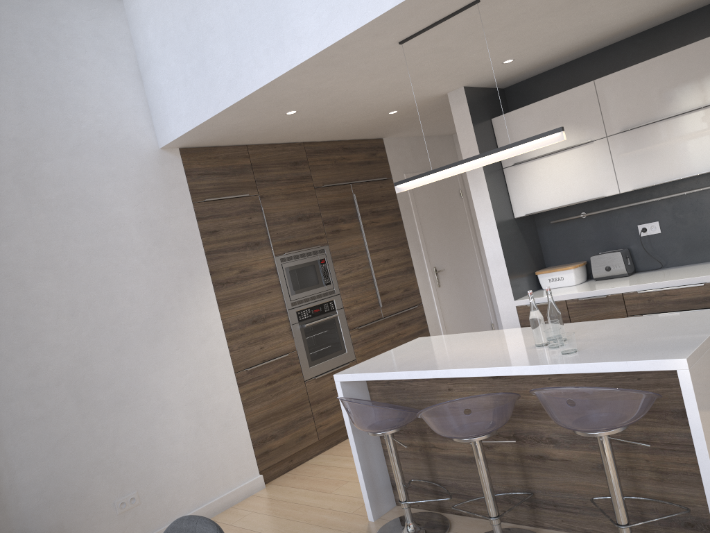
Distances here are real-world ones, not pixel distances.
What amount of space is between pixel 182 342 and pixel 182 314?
0.19 meters

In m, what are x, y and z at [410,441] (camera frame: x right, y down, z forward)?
(0.31, 0.97, 3.41)

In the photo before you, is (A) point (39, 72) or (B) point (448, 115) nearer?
(A) point (39, 72)

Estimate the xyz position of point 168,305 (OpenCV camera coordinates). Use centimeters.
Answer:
(-125, 26, 411)

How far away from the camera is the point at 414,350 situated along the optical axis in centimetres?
358

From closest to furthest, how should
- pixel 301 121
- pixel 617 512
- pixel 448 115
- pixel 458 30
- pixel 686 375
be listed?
pixel 686 375 → pixel 617 512 → pixel 458 30 → pixel 301 121 → pixel 448 115

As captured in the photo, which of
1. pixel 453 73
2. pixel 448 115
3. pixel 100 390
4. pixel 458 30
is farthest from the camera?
pixel 448 115

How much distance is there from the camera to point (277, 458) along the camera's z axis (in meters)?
4.54

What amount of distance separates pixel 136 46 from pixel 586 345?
11.4 ft

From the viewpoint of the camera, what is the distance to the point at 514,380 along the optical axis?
2880mm

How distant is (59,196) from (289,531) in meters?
2.42

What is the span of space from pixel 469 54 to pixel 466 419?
228 cm

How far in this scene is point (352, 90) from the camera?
3951mm

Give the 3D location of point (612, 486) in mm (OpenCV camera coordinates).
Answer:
(986, 843, 2354)

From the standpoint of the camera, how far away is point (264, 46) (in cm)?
334

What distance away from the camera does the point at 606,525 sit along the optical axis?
270 centimetres

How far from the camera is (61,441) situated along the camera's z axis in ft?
11.5

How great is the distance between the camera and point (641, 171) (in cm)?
411

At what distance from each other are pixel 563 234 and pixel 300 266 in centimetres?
434

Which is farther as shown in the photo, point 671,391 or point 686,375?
point 671,391

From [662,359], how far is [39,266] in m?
3.26

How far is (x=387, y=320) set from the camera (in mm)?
5608

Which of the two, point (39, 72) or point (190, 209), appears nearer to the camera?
point (39, 72)
